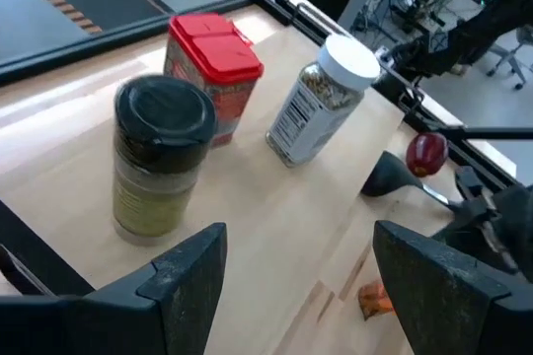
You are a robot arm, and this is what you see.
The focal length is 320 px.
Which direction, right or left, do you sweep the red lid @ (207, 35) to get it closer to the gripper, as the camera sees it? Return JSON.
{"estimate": "right"}
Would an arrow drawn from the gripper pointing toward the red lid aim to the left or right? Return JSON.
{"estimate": "left"}
